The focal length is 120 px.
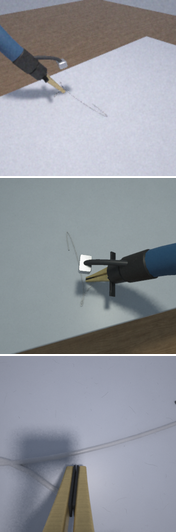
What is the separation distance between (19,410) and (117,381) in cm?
10.8

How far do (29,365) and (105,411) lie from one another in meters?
0.09

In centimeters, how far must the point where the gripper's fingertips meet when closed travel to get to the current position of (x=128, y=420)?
7.6

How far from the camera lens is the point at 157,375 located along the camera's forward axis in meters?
0.15

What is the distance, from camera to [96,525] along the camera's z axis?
110 millimetres

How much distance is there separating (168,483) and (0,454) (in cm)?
16.3

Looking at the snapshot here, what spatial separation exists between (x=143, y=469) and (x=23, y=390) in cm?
14.2

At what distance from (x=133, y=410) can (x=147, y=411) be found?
1.7cm

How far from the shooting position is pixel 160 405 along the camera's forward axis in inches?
5.66

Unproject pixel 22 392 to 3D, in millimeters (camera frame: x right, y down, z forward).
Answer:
(-64, -50, 122)

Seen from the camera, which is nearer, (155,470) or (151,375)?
(155,470)

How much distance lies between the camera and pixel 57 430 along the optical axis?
121 millimetres

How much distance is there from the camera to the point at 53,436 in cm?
11.9

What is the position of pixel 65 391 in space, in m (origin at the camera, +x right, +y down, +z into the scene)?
(-0.023, -0.055, 0.129)

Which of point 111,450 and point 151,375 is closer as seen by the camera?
point 111,450

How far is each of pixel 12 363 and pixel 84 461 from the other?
12.3 centimetres

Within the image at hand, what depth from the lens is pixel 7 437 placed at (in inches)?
4.43

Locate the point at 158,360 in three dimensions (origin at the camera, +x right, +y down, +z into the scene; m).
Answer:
(0.088, -0.104, 0.156)

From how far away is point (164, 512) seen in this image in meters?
0.12

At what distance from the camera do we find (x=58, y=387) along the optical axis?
12.9 centimetres

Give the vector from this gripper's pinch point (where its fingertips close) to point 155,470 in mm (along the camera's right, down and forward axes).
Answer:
(79, 4, 17)

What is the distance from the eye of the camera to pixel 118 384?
0.460ft
